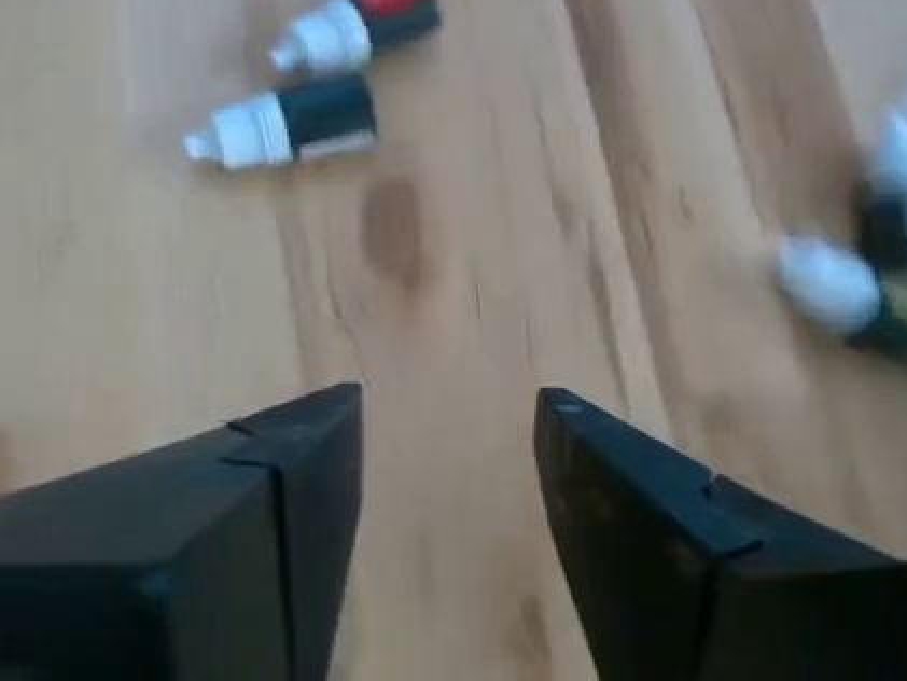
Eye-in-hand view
Query: Would going 20 cm forward leave the gripper's fingertips short of the white cap at pixel column 324, row 46? (Y/N)
Result: N
Query: Given the location of the bottle at pixel column 371, row 20, what camera-frame translation (left/right, up/down, forward/back) would bring the white cap at pixel column 324, row 46 to it?
Result: Right 1.2 cm, up 0.8 cm and forward 0.4 cm
